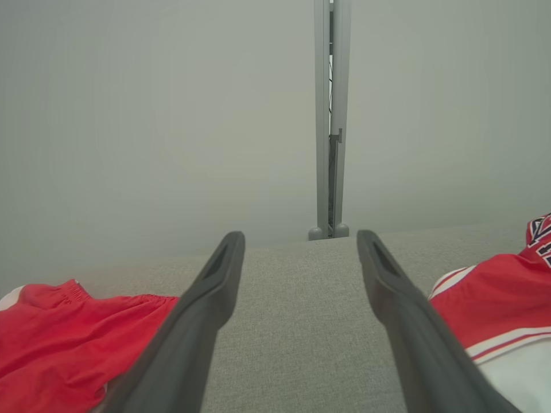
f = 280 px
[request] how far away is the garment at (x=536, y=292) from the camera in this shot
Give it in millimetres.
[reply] 235
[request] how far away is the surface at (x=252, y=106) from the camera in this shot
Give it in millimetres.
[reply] 658
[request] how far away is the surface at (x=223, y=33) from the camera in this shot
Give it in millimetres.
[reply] 599
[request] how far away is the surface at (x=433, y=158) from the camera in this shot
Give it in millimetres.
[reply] 711
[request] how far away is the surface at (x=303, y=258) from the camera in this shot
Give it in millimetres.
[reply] 439
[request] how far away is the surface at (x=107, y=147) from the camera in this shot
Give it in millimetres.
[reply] 698
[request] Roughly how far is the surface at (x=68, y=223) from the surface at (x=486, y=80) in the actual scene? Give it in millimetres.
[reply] 1117
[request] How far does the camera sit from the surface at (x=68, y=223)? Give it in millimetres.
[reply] 784
